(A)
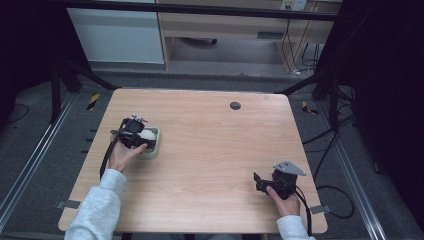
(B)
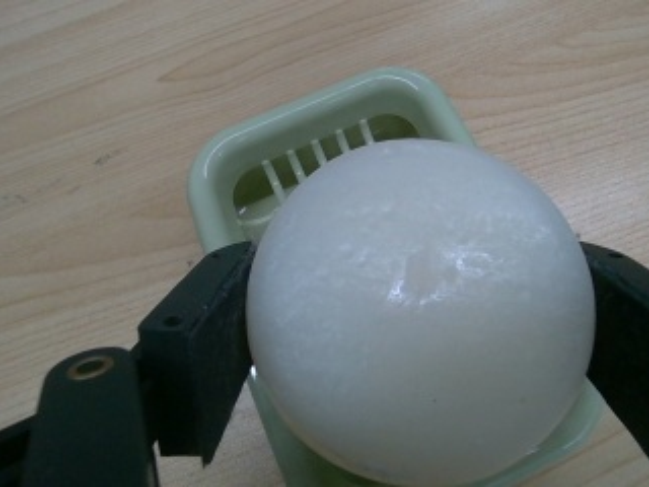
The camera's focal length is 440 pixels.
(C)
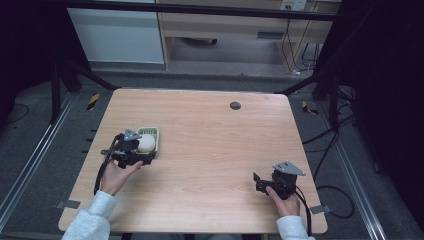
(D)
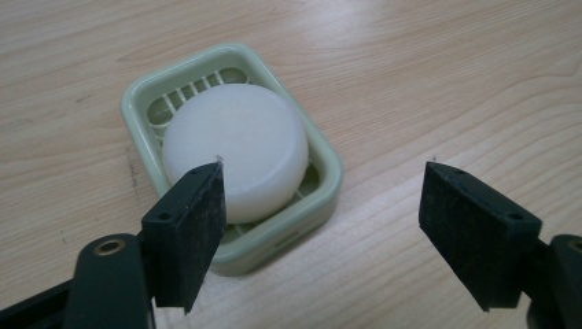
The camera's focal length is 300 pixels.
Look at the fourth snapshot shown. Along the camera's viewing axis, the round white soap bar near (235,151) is 131 millimeters out.
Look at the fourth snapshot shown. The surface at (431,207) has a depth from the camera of 93 millimeters.
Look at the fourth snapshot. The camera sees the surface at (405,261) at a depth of 157 millimeters.
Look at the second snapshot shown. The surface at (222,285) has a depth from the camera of 80 millimeters.
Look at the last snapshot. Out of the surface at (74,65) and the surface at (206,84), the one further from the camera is the surface at (74,65).
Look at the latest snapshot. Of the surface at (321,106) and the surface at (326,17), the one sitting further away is the surface at (326,17).
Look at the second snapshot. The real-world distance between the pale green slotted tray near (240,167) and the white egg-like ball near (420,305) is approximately 91 millimeters.
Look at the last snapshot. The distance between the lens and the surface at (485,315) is 145 millimeters.
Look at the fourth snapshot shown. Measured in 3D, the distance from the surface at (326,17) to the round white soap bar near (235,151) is 169 millimeters.
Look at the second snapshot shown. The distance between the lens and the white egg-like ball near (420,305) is 66 millimeters.
